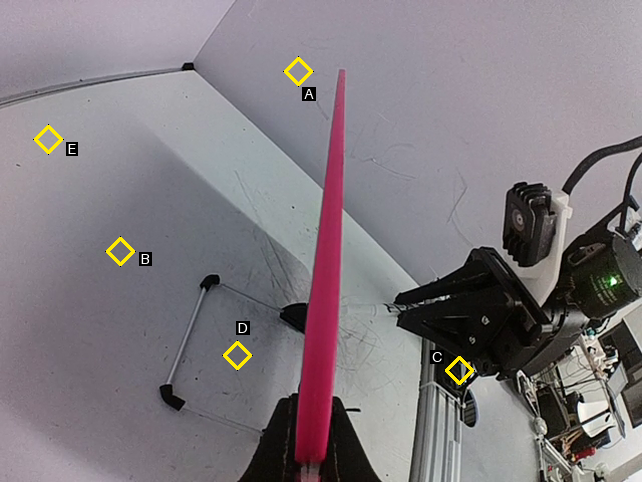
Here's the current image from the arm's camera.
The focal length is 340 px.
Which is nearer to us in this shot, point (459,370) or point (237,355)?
point (237,355)
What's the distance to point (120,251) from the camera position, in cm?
31.1 cm
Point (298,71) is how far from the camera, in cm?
63.9 cm
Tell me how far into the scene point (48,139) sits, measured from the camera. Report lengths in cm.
31.3 cm
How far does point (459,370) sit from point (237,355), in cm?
45.6 cm
